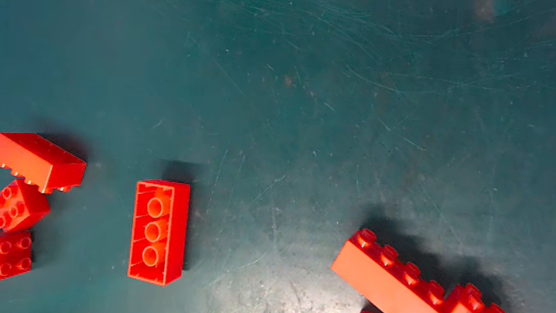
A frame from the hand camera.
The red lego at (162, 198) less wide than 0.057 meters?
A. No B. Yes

B. Yes

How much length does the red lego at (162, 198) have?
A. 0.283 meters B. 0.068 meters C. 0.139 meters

B. 0.068 meters

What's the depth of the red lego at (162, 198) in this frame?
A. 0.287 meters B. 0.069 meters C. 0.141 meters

A. 0.287 meters

